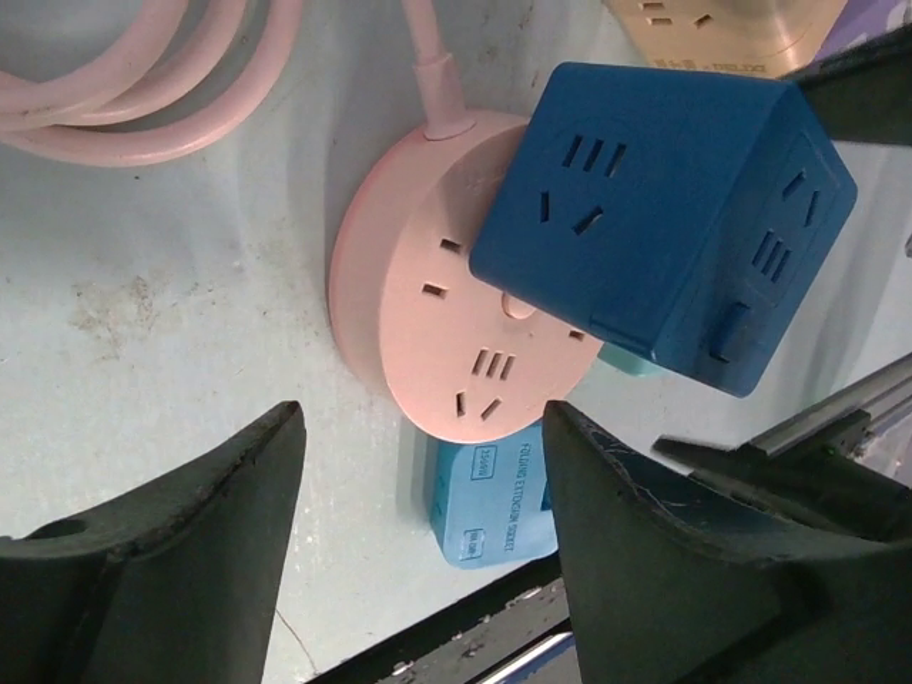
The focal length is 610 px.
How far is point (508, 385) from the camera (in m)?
0.196
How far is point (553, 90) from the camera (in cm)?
15.1
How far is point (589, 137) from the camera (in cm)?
14.0
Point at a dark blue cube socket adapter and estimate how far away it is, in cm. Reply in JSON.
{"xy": [677, 195], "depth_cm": 12.3}
